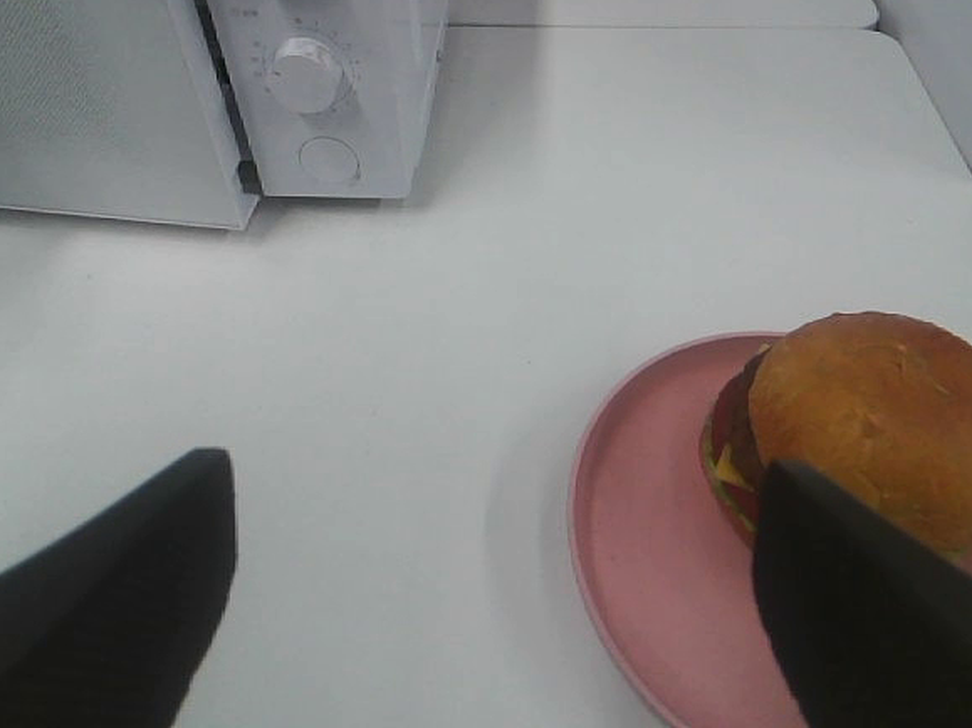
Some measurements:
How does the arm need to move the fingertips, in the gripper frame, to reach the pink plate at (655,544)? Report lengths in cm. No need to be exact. 7cm right, 16cm down, 20cm forward
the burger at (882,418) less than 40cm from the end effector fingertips yes
